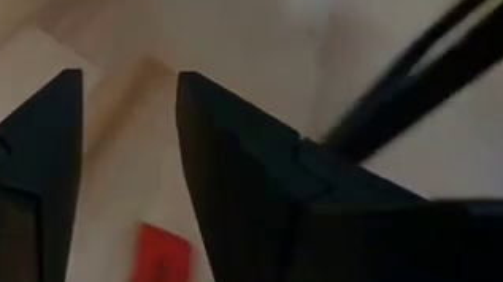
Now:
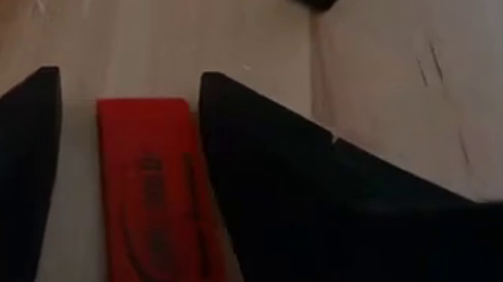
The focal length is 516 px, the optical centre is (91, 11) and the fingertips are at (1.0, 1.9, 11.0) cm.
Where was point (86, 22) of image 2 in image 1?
[143, 178]
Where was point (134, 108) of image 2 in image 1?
[160, 240]
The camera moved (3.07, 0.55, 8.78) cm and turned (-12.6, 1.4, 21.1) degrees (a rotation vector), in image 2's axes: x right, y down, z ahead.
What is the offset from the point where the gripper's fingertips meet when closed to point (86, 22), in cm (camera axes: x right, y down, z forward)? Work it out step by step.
In image 1: (143, 178)
Lens distortion: small
Corrected for the turn = (143, 178) rotated by (12.6, -1.4, -21.1) degrees = (163, 35)
Parallax in x = 163 - 86 = 77 px
Pixels from centre = 163 - 91 = 72 px
Depth = (focal length × move right - pixels from centre × move ahead) / parallax = (516 × 3.07 - 72 × 8.78) / 77 = (1584.12 - 632.16) / 77 = 951.96 / 77 = 12.4 cm
Right of the camera = (x - centre x) × depth / focal length = (86 - 91) × 12.4 / 516 = -0.1 cm
Down from the camera = (y - centre y) × depth / focal length = (22 - 11) × 12.4 / 516 = 0.3 cm
From the fingertips = (right, down, depth) - fingertips = (-0.1, 0.3, 12.4) - (1.0, 1.9, 11.0) = (-1.1, -1.6, 1.4) cm
Would the fingertips close on that exact spot? no
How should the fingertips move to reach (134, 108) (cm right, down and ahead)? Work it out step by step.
In image 1: (160, 240)
Lens distortion: small
Corrected for the turn = (160, 240) rotated by (12.6, -1.4, -21.1) degrees = (196, 82)
Parallax in x = 196 - 134 = 62 px
Pixels from centre = 196 - 91 = 105 px
Depth = (focal length × move right - pixels from centre × move ahead) / parallax = (516 × 3.07 - 105 × 8.78) / 62 = (1584.12 - 921.9) / 62 = 662.22 / 62 = 10.7 cm
Right of the camera = (x - centre x) × depth / focal length = (134 - 91) × 10.7 / 516 = 0.9 cm
Down from the camera = (y - centre y) × depth / focal length = (108 - 11) × 10.7 / 516 = 2.0 cm
From the fingertips = (right, down, depth) - fingertips = (0.9, 2.0, 10.7) - (1.0, 1.9, 11.0) = (-0.1, 0.1, -0.3) cm
Would the fingertips close on that exact spot? yes
